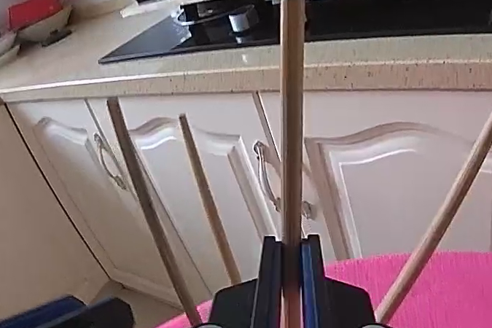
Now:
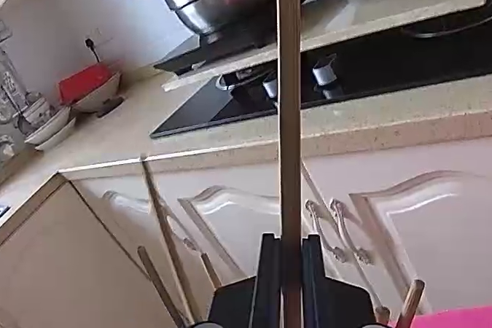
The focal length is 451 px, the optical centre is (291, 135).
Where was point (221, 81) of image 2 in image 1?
[181, 15]
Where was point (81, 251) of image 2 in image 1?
[5, 180]
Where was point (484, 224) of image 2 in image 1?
[439, 186]
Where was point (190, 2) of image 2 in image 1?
out of view
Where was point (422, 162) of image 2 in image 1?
[387, 110]
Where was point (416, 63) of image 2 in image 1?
[391, 17]
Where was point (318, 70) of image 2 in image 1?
hidden
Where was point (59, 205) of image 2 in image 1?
out of view
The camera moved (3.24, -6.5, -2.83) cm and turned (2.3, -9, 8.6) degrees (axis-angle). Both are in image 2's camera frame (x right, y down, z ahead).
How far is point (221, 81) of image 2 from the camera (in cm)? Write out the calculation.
Match in image 1: (181, 15)
Lens distortion: too large to triangulate
Depth by eye ~ 98.5 cm
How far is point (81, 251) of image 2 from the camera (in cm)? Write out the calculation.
Match in image 1: (5, 180)
Lens distortion: too large to triangulate
Depth by eye ~ 113.8 cm
